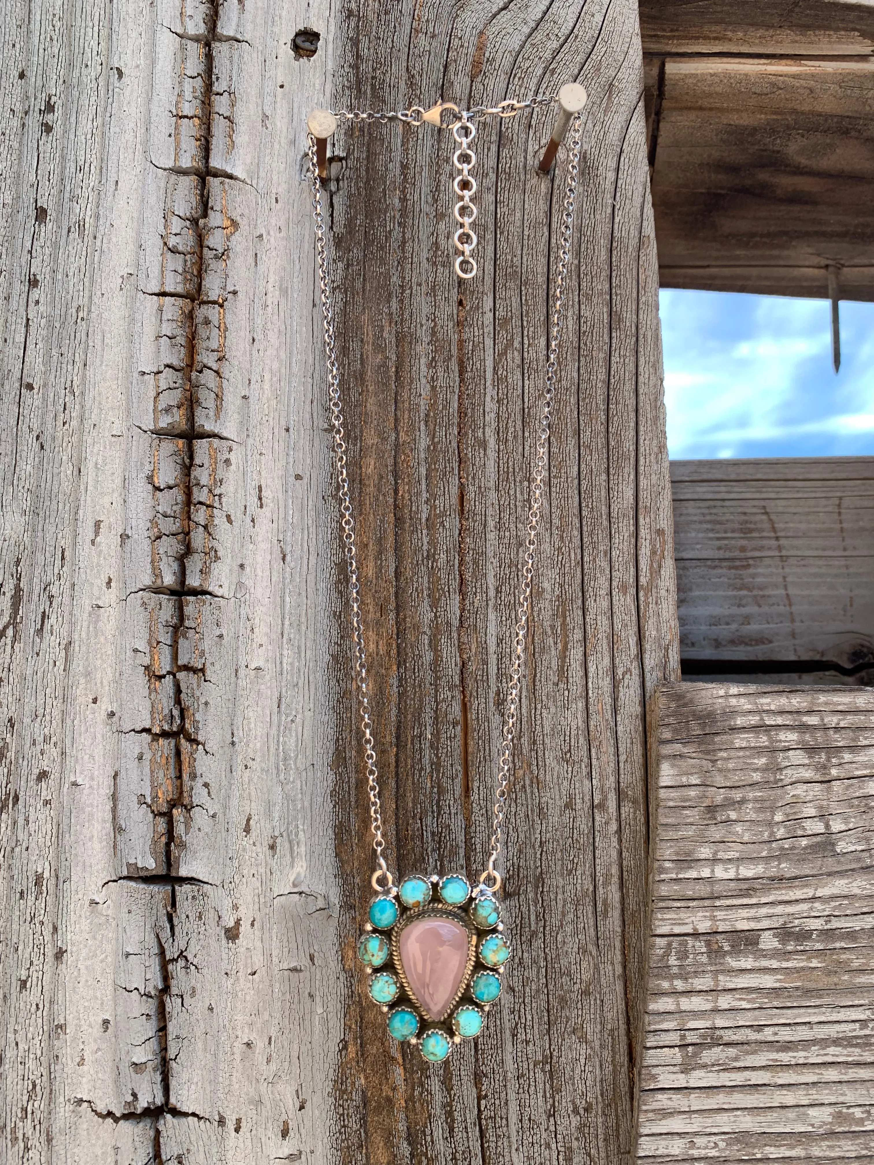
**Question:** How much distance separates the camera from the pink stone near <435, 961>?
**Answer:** 27.5 cm.

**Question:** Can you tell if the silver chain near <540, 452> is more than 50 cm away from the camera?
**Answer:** No.

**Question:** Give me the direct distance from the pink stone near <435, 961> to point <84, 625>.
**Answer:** 11.6 cm.

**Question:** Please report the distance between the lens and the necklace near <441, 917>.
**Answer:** 27.6 cm.

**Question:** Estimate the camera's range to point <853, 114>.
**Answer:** 34.1 cm.

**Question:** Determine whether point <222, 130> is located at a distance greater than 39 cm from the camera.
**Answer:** No.

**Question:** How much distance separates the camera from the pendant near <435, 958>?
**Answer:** 27.5 cm.

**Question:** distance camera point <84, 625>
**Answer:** 28.6 cm.

